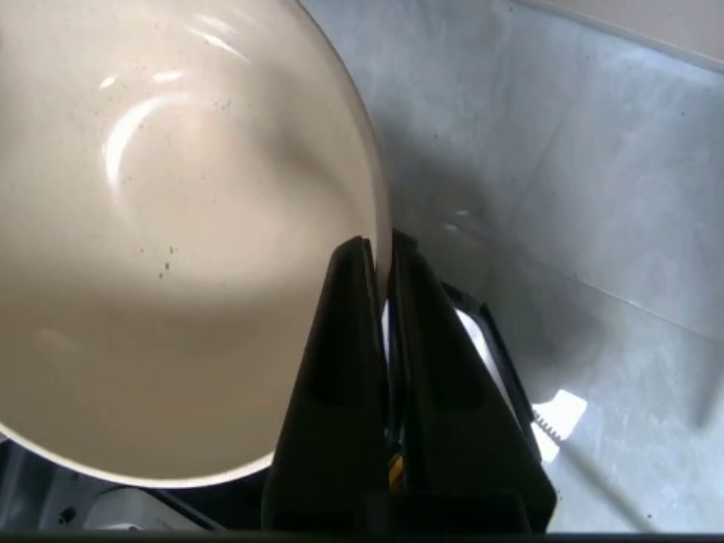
<question>Distance from camera to point (527, 210): does it exceed 100 cm? Format: JSON</question>
<answer>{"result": false}</answer>
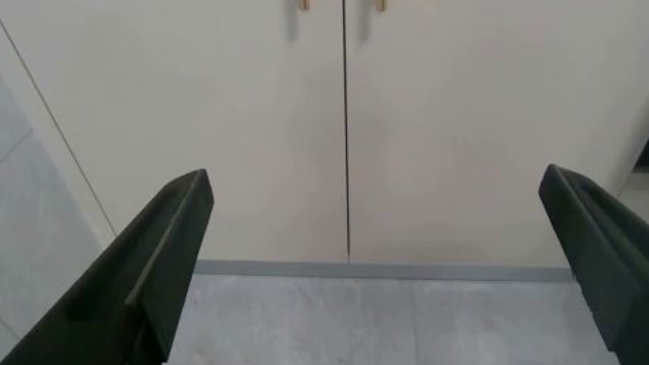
<question>Distance from camera to point (586, 81): does it exceed 120 cm? Format: JSON</question>
<answer>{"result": false}</answer>
